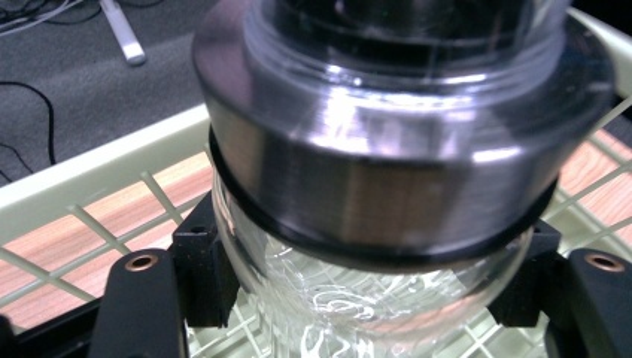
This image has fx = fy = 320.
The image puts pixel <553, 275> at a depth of 7.2 centimeters.
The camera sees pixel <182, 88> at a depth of 121.2 centimeters.
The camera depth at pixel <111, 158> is 13.0 centimeters.
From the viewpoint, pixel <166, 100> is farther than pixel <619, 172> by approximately 98.0 centimeters.
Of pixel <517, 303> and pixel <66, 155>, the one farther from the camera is pixel <66, 155>.
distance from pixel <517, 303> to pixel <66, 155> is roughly 130.5 centimeters
